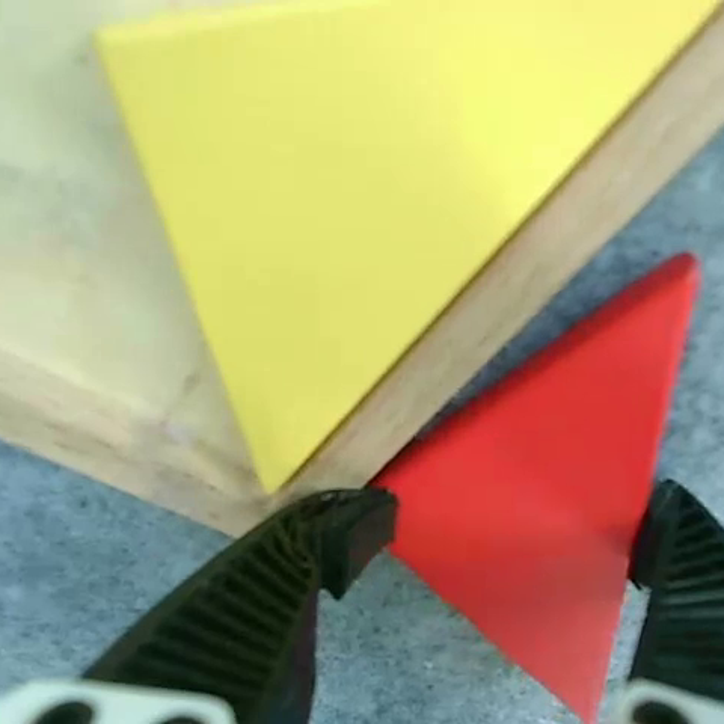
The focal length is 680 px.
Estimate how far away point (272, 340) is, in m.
0.107
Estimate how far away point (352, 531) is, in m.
0.105
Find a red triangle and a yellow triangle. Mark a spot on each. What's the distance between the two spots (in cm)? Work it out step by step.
Red triangle: at (522, 496), depth ≈ 11.7 cm
Yellow triangle: at (308, 234), depth ≈ 9.9 cm
Gap across the image ≈ 5.4 cm
Depth gap = 11.7 - 9.9 = 1.8 cm
Distance = √(gap across the image² + depth gap²) = √(5.4² + 1.8²) = 5.7 cm
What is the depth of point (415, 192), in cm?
9.5
